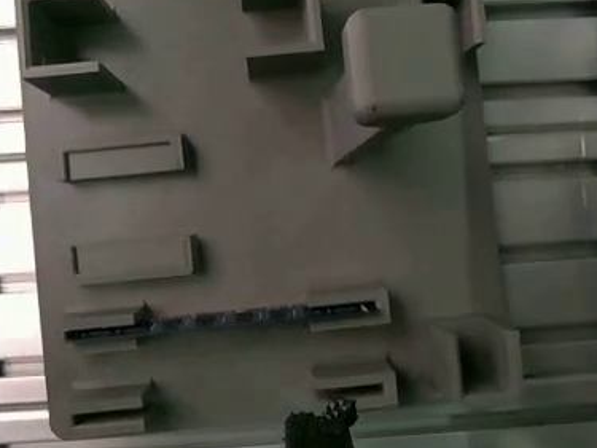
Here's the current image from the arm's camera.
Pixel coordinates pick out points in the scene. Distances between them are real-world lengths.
Question: Find the distance between the spot at pixel (43, 220) and the spot at pixel (499, 115).
Answer: ~22.4 cm

Question: Looking at this photo, what's the depth of the spot at pixel (417, 290)?
Answer: ~30.2 cm

Question: How much distance lies between the spot at pixel (573, 48) and the spot at pixel (18, 77), point to point?
Answer: ~27.2 cm

